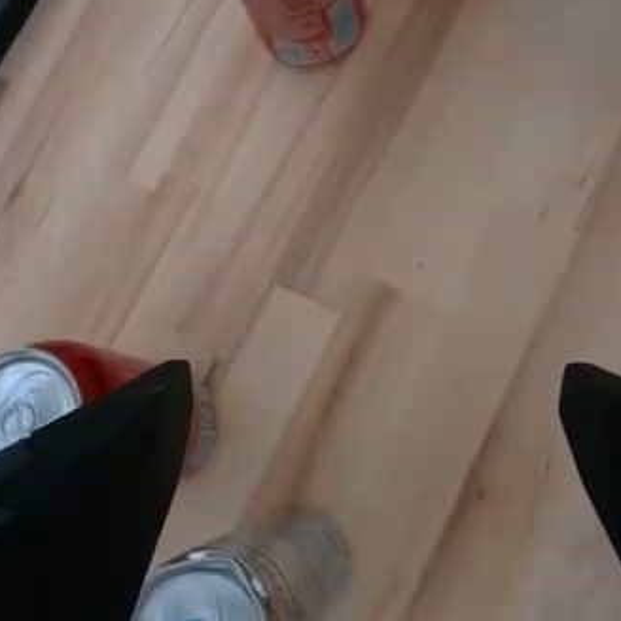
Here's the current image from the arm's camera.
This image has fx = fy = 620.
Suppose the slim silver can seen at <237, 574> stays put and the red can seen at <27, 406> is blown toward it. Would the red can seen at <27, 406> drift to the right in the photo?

yes

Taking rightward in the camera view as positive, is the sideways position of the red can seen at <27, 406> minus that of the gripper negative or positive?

negative

